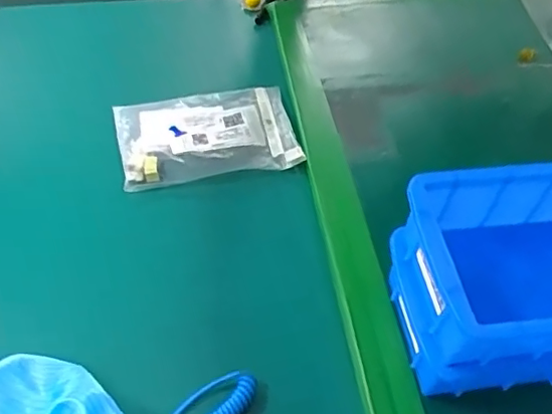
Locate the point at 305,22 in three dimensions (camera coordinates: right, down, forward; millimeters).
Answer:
(27, -171, 547)

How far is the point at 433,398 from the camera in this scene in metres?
0.36

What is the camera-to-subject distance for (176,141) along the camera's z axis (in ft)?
1.54

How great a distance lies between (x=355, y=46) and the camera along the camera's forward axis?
52.2cm

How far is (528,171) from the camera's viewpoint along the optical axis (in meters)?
0.33

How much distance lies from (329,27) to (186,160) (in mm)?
191

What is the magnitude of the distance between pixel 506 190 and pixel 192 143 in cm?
24.0

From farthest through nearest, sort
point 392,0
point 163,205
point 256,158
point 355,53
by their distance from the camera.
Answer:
point 163,205, point 392,0, point 355,53, point 256,158

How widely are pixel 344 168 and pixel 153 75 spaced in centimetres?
30.9

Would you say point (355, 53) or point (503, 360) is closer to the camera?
point (503, 360)

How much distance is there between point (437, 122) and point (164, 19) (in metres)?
0.29

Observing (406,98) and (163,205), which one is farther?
(163,205)

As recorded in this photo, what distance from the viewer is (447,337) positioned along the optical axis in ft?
1.01

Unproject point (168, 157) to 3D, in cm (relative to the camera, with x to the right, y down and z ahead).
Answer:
(-8.4, -3.9, 45.6)

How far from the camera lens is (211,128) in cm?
48.1

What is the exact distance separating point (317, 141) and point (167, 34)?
24.0cm

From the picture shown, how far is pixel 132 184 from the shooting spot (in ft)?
1.47

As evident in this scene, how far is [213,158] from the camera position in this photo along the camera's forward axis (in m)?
0.47

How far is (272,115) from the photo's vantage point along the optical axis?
1.628 ft

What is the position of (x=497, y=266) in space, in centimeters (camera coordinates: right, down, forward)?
(12.9, 3.5, 34.9)

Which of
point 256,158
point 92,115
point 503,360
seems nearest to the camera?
point 503,360

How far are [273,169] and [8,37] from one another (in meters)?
0.33

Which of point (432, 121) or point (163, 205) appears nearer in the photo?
point (432, 121)
